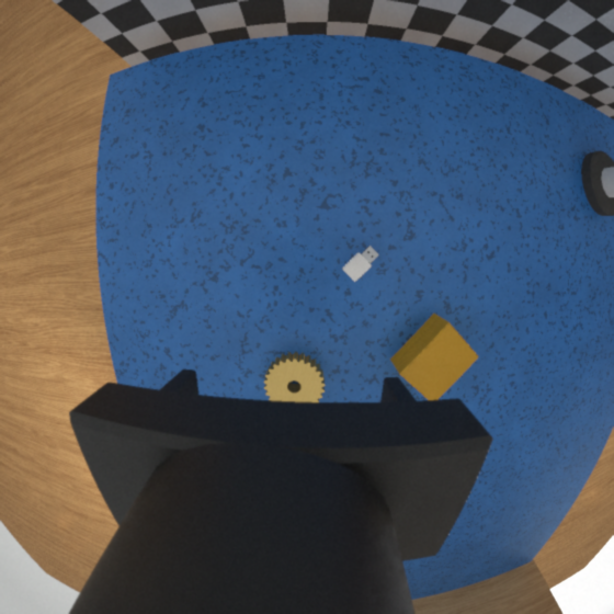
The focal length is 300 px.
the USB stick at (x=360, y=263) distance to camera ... 26.3 centimeters
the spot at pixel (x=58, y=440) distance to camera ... 115.3 centimeters
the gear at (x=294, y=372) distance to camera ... 27.4 centimeters
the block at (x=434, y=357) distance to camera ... 25.0 centimeters
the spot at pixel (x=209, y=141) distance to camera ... 24.7 centimeters
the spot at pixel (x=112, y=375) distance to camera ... 104.0 centimeters
